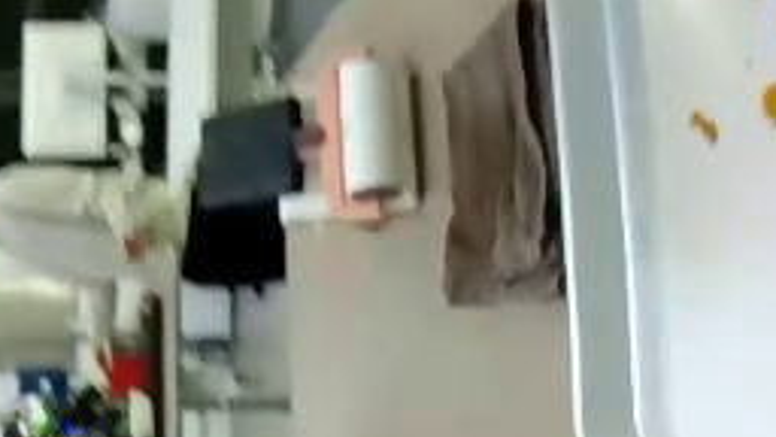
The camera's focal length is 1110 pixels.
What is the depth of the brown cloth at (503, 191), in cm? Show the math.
Real span ~ 17.4 cm
Opposite edges: (503, 13), (503, 301)
Span in the image = 301 - 13 = 288 px
Depth = focal length * real span / span in the image = 1110 * 17.4 / 288 = 67.1 cm
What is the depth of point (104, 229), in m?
2.784
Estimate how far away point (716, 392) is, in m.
0.437
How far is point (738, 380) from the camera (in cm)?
42.3
